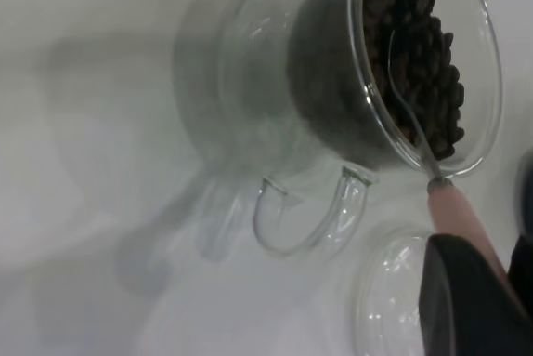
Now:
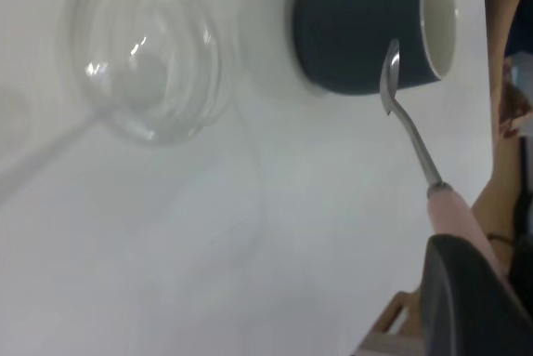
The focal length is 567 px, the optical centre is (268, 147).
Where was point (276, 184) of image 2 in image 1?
out of view
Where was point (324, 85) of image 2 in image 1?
out of view
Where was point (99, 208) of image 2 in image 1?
out of view
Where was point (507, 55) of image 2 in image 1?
out of view
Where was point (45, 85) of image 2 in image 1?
out of view
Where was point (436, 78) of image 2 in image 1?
out of view
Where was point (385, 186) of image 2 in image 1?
out of view
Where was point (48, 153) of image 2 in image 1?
out of view
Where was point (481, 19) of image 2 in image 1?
out of view
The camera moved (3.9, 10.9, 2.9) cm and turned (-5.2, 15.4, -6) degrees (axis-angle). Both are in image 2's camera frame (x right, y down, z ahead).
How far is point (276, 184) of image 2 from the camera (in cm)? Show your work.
Same point in image 1: out of view, so can't triangulate
Depth ≈ 37.4 cm
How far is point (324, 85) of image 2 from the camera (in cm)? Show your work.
Same point in image 1: out of view, so can't triangulate
Depth ≈ 40.3 cm
